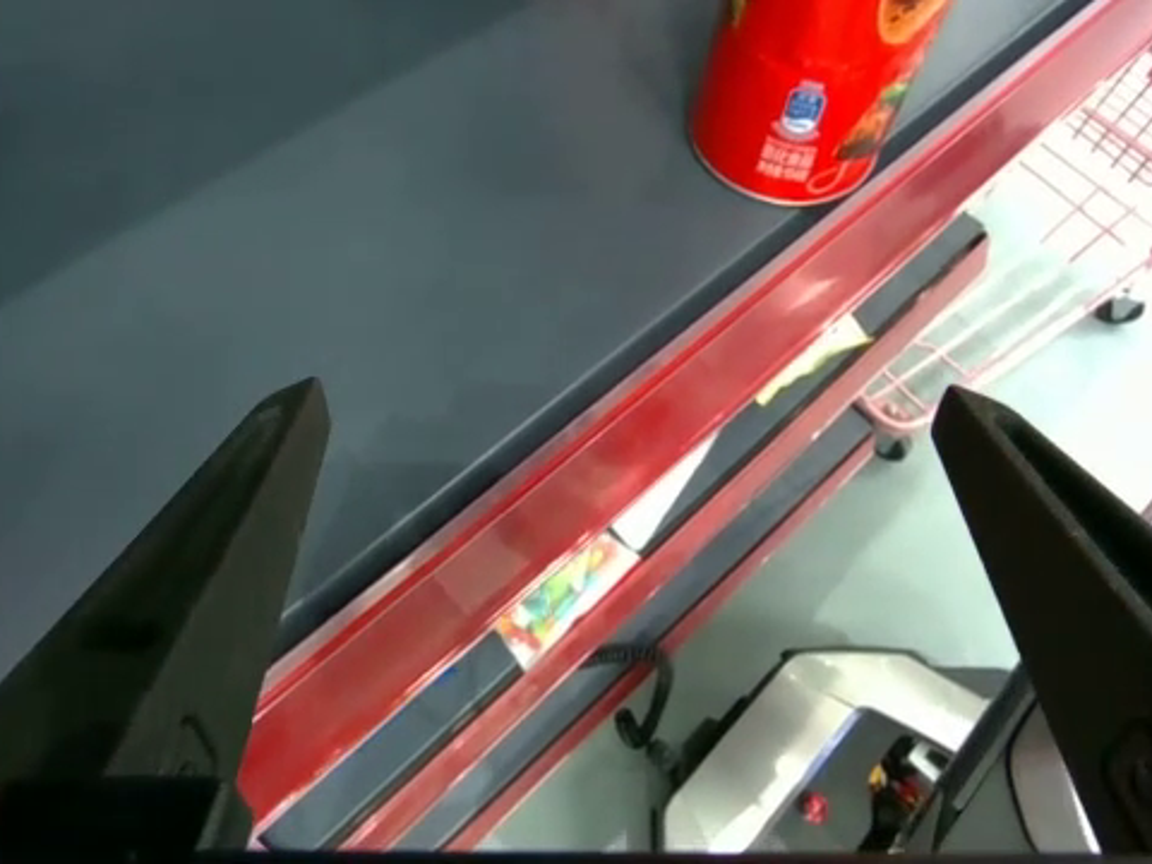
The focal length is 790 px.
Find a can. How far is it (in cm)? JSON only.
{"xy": [814, 61], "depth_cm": 22.5}
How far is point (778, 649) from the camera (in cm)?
116.8
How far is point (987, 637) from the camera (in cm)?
122.3
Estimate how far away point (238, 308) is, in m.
0.241
